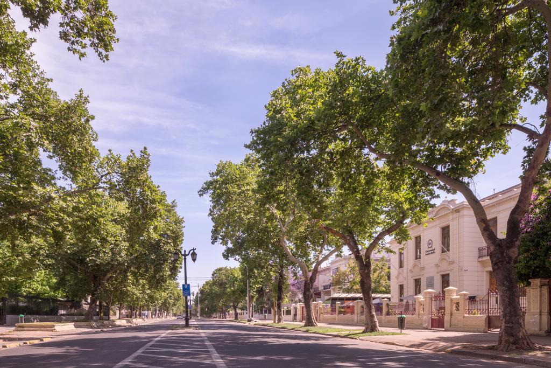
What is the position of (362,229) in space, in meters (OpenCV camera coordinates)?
(4.72, 2.48, 26.81)

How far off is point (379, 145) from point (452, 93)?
4.09 meters

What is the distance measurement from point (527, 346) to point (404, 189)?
11.1 metres

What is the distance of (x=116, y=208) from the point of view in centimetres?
3394

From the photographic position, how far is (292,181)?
1920 centimetres

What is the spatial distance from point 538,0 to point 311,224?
20327mm

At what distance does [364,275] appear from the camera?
84.4 ft

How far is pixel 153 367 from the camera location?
31.2 ft

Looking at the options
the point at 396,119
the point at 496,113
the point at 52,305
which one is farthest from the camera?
the point at 52,305

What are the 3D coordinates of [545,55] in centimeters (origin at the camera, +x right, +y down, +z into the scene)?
(829, -394, 1513)

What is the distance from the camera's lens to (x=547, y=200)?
2092cm

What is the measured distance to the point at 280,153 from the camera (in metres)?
16.4

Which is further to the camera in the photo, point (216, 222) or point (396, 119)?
point (216, 222)

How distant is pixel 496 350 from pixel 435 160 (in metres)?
5.96

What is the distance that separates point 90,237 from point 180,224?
2116 centimetres

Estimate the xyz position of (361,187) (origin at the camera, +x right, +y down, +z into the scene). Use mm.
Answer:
(3443, 129, 19688)

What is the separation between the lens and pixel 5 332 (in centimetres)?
2741

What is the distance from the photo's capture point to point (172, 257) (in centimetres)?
4403

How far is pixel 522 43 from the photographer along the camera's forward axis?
1466cm

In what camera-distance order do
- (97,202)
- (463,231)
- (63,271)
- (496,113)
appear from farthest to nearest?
(63,271) > (463,231) > (97,202) > (496,113)

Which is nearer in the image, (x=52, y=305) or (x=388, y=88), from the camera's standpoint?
(x=388, y=88)

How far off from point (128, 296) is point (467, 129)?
150 feet
